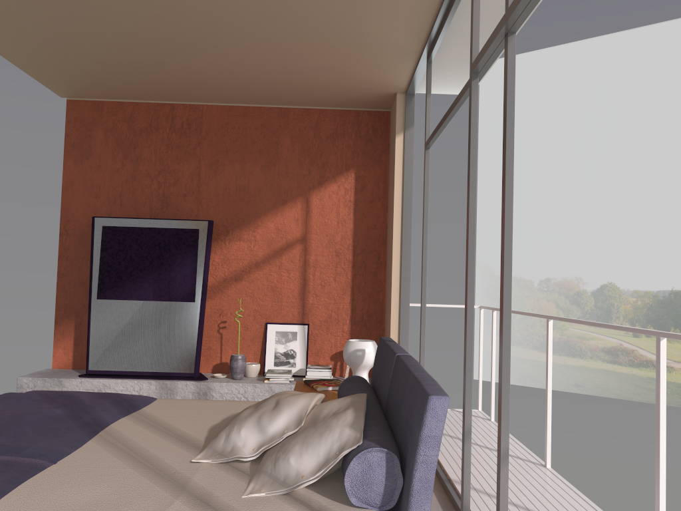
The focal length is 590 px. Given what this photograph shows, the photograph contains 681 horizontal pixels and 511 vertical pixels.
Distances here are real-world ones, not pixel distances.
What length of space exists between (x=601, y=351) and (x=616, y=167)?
6401 millimetres

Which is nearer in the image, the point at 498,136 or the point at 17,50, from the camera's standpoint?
the point at 17,50

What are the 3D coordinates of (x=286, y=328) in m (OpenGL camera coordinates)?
(-0.57, -0.77, -6.24)

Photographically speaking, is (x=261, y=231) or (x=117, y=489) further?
(x=261, y=231)

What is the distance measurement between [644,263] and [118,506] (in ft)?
68.8

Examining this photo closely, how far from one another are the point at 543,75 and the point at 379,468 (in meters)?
23.0

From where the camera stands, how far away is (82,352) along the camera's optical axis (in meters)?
6.21

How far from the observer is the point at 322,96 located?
19.8 ft

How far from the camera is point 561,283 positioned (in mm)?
21369

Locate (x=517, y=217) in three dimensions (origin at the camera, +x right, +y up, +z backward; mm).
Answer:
(6754, 1463, -22559)

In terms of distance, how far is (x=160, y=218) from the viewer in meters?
5.92

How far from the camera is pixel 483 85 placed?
23729 mm

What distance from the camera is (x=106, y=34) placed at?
4.64 m

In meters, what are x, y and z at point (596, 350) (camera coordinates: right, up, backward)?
(8.91, -3.32, -20.50)

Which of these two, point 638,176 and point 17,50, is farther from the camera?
point 638,176

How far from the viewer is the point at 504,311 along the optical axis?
253 cm

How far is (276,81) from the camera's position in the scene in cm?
562

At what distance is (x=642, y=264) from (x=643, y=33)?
7.89 meters

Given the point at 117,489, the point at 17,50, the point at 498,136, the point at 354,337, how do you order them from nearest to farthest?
the point at 117,489 < the point at 17,50 < the point at 354,337 < the point at 498,136

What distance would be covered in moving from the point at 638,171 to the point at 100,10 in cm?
1974

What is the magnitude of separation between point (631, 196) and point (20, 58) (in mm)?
19575

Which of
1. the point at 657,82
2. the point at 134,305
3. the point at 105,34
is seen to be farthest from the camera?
the point at 657,82

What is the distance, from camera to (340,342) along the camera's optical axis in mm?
6271
